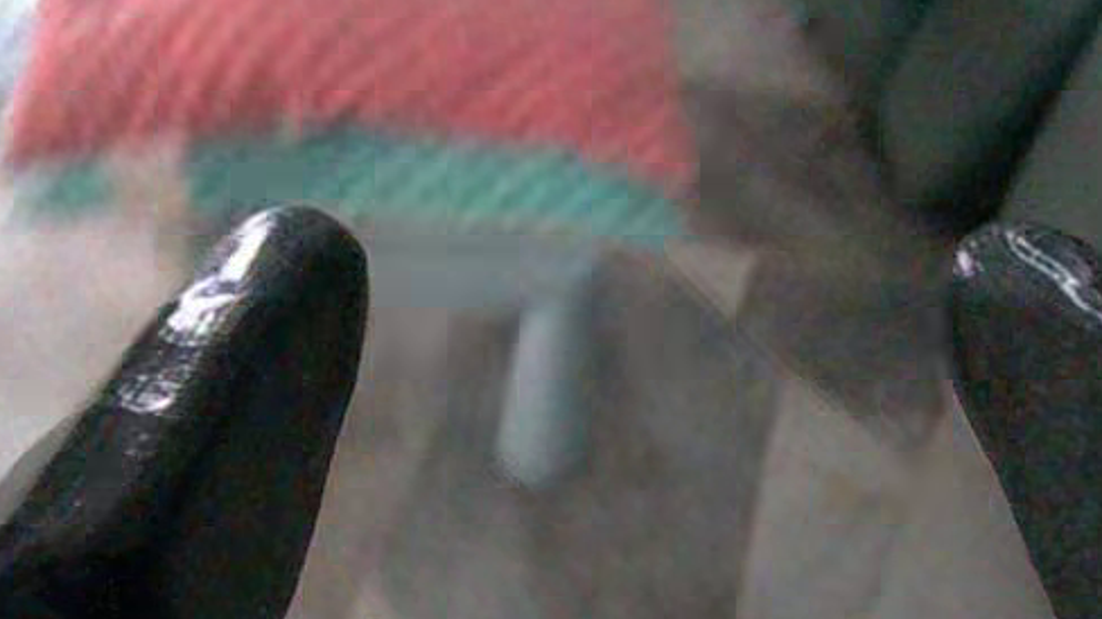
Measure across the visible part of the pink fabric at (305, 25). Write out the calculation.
Real size ≈ 39.9 cm
Edge pixels: (39, 15), (668, 41)
Apparent size = √((668 − 39)² + (41 − 15)²) = 630 px
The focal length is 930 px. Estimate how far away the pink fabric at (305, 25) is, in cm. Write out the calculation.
Distance from the camera = focal length × real size ÷ apparent size = 930 × 39.9 ÷ 630 = 58.9 cm
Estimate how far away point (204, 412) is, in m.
0.07
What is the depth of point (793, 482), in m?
0.90
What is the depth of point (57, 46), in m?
0.55
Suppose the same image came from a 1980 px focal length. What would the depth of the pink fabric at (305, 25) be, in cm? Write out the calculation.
Distance from the camera = focal length × real size ÷ apparent size = 1980 × 39.9 ÷ 630 = 125.4 cm
